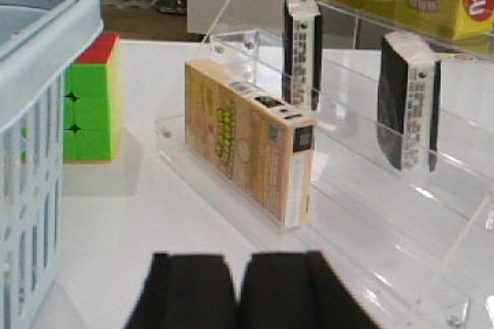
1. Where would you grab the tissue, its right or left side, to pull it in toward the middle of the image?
Left.
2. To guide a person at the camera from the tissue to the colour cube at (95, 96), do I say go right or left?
Left.
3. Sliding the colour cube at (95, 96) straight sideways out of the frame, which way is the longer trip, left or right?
Right.
